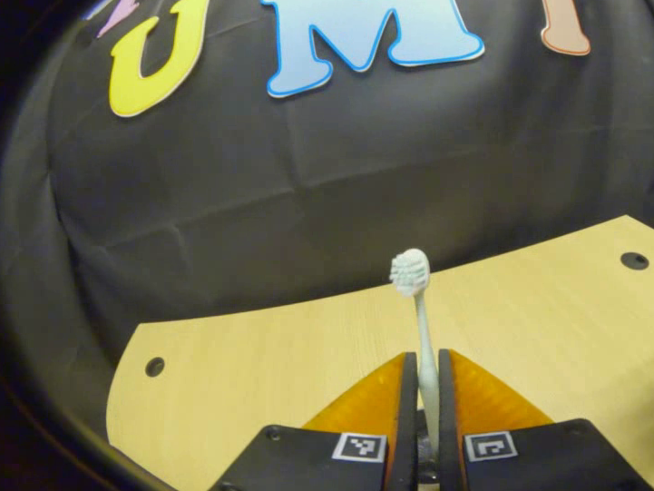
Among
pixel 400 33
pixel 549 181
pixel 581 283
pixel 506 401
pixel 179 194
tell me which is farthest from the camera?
pixel 179 194

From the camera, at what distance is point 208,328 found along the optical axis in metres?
0.52

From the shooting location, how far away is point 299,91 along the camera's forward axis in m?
0.45

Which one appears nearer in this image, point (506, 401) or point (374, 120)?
point (506, 401)

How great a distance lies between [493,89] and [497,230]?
0.32 metres

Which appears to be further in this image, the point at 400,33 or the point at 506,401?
the point at 400,33

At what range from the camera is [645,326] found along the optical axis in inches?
6.66

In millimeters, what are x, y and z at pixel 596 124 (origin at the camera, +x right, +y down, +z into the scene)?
(528, -289, 343)

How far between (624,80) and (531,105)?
1.051 ft

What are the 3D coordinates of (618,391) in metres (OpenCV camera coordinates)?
(0.261, 0.183, 0.136)

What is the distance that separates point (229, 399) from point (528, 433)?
0.38 m

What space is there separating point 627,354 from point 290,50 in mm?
730

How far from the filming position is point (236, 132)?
1.624ft

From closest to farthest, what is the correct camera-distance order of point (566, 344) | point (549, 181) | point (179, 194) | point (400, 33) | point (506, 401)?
1. point (506, 401)
2. point (566, 344)
3. point (400, 33)
4. point (549, 181)
5. point (179, 194)

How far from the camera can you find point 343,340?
388 mm

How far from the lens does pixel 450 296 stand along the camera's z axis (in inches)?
15.18

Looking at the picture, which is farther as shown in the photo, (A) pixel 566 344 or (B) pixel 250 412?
(B) pixel 250 412

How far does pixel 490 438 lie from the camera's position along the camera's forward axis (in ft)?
0.18

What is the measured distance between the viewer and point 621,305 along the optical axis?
8.54 inches

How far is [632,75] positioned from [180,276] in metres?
1.23

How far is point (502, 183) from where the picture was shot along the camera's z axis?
450 mm

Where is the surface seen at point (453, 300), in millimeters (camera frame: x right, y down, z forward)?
(175, 93, 373)

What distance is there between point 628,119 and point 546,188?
0.32 meters
